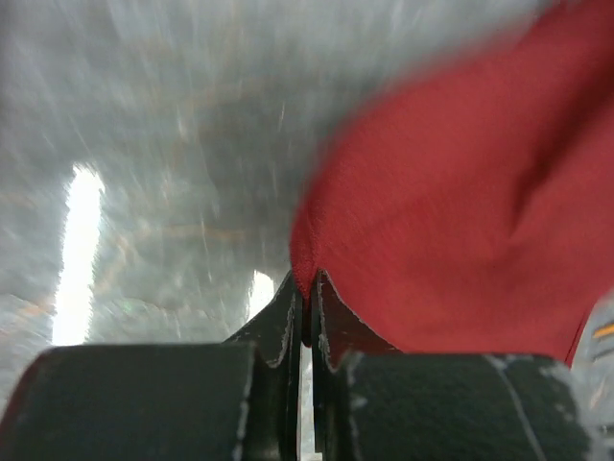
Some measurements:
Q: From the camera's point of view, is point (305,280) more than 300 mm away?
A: no
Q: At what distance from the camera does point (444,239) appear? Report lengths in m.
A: 0.315 m
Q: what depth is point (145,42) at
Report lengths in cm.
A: 22.5 cm
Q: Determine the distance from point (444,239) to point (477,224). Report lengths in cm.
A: 3.3 cm
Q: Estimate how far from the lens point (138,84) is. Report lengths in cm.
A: 22.7 cm
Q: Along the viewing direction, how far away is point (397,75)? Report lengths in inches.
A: 11.5 in
